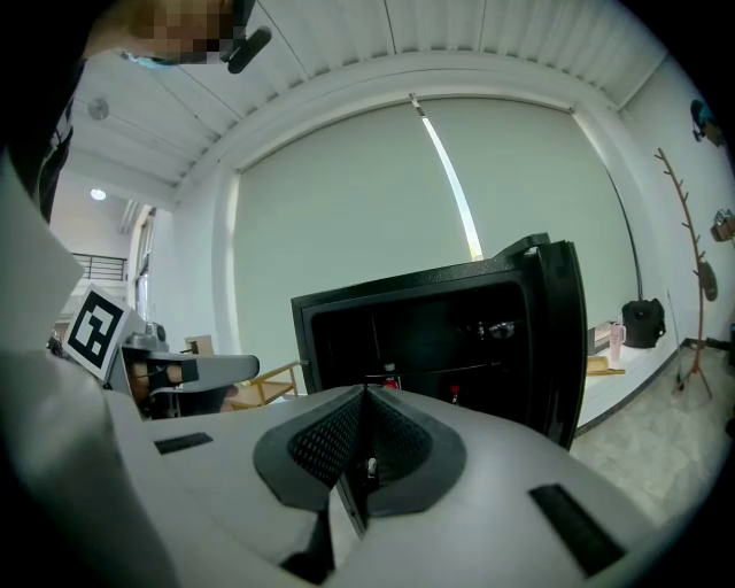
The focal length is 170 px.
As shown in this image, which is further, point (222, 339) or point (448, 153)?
point (222, 339)

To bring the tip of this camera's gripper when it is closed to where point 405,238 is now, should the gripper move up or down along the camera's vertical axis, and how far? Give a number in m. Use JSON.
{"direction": "up", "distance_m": 0.382}

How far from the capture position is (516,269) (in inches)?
7.39

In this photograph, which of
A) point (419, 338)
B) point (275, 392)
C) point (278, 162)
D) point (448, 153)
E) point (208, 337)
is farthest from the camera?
point (278, 162)

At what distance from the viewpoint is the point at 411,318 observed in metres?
0.531

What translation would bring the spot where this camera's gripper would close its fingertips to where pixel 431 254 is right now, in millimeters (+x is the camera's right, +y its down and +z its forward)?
(361, -283, 819)

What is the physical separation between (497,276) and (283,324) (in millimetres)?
1212

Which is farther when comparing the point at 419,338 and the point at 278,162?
the point at 278,162

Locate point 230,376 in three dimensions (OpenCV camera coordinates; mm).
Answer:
(-133, 78, 133)

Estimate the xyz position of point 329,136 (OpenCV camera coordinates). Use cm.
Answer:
(-32.0, -131.2, 111.3)

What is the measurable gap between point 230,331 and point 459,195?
6.171 feet

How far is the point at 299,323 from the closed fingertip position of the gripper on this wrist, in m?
0.199

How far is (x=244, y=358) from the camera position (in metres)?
0.152

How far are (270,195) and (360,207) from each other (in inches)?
32.27

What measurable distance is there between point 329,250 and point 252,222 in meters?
0.823

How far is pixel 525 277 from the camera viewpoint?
181 mm

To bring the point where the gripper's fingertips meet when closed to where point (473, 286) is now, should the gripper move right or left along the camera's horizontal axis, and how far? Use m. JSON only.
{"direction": "right", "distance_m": 0.144}

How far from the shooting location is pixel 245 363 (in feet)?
0.497

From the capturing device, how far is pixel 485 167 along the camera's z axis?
84.4 cm

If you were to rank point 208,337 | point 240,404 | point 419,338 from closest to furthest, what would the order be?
point 419,338
point 240,404
point 208,337

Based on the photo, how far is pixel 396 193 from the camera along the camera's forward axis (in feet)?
3.205

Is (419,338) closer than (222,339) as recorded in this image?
Yes

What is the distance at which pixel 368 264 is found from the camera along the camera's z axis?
1003 mm

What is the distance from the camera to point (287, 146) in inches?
47.56

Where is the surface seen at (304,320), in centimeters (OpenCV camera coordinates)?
(-10.2, 4.1, 27.1)

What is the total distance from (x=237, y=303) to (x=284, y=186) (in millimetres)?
1027

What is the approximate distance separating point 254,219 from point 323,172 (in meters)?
0.690
